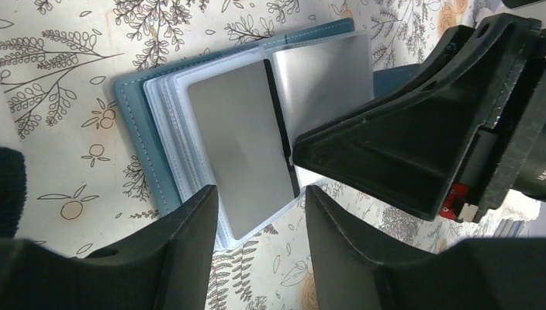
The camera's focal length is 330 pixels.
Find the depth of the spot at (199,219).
10.4 cm
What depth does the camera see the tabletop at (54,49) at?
13.0 cm
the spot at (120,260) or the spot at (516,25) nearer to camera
the spot at (120,260)
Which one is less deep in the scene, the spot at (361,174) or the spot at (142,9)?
the spot at (142,9)
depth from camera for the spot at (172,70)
15.9 cm
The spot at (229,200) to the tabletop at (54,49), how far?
10.2 cm
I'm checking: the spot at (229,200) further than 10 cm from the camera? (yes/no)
yes
